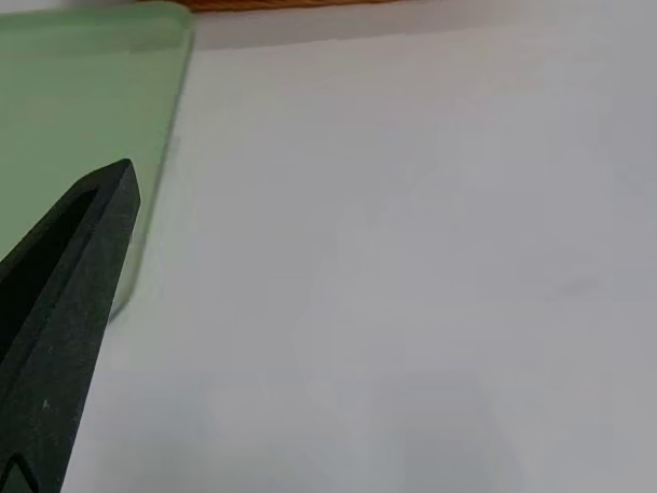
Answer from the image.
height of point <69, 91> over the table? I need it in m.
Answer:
0.000
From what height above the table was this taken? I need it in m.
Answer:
0.256
